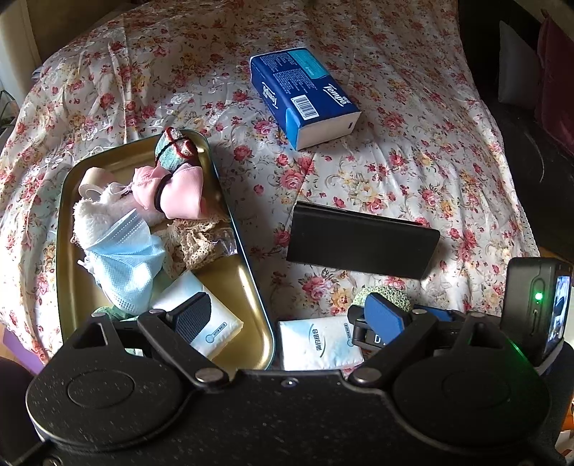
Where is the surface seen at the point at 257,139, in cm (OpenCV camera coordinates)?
(-4.4, -12.8, 34.7)

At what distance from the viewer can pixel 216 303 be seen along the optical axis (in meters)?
0.226

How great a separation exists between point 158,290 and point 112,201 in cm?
11.1

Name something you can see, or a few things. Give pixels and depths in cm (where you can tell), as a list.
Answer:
- mask [126, 265]: 20.1 cm
- tray [251, 283]: 25.5 cm
- white tissue packet [215, 322]

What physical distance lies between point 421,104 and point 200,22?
0.462 m

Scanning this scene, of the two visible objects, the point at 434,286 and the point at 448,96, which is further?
the point at 448,96

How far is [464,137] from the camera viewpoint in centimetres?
42.4

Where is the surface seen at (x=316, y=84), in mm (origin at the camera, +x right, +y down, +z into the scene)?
(35, -200, 317)

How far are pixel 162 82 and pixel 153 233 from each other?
0.258 meters

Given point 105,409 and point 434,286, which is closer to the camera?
point 105,409

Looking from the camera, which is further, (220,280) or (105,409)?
(220,280)

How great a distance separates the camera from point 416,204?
1.097ft

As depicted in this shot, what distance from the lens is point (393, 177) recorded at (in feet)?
1.148

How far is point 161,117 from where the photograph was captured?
0.333 meters

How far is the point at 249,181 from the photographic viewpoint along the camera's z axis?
32.8 cm

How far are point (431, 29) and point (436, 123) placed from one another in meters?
0.472

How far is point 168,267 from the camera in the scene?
24.0 cm

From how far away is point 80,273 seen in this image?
0.223 meters
